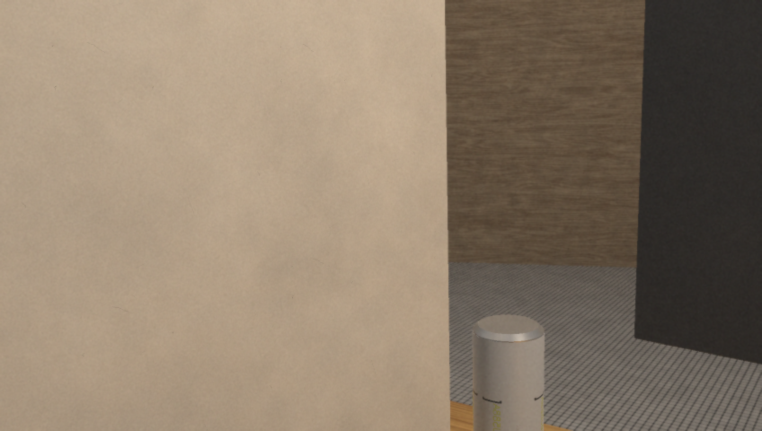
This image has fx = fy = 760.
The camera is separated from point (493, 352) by 550 millimeters.
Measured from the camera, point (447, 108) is 3720 millimeters away.
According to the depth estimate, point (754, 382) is 2301 millimeters from the camera.
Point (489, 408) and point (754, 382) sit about 2061 millimeters from each other.
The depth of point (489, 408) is 560 millimeters.
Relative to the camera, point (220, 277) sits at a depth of 302 millimeters.
